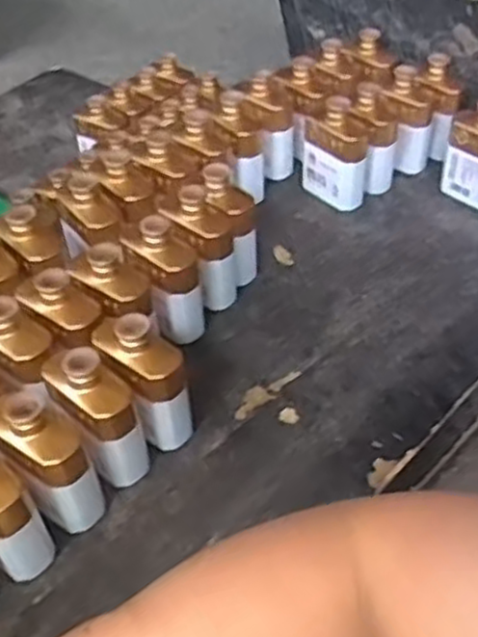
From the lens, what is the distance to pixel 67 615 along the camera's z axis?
795 millimetres

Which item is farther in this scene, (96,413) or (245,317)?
(245,317)

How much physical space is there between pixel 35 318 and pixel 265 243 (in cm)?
43.6

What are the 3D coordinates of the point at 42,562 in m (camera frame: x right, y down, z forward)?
(-0.210, 0.267, 0.823)

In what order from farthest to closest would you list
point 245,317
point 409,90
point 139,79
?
point 139,79, point 409,90, point 245,317

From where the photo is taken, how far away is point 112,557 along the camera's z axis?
828 mm

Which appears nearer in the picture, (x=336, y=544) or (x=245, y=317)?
(x=336, y=544)

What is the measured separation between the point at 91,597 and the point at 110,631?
56.9 cm

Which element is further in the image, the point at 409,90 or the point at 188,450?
the point at 409,90

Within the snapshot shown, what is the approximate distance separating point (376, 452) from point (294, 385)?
6.10 inches

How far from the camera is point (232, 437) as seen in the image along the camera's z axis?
0.95m

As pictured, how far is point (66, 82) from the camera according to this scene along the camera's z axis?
2014 mm

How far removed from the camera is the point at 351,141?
1.23m

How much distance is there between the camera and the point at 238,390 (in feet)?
3.29

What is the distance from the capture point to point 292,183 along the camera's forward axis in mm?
1355

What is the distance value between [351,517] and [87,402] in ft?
1.83

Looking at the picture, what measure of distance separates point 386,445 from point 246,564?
65.5 cm

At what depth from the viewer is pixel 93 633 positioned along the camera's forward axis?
0.28 meters

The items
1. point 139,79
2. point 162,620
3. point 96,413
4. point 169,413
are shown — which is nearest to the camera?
point 162,620

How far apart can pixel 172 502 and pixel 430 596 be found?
0.64 meters

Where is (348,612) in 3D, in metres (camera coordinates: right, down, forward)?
(0.043, 0.116, 0.283)

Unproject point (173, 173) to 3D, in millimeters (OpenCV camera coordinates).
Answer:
(-90, -209, 1132)

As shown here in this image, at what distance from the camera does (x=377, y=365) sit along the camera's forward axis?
1021 millimetres
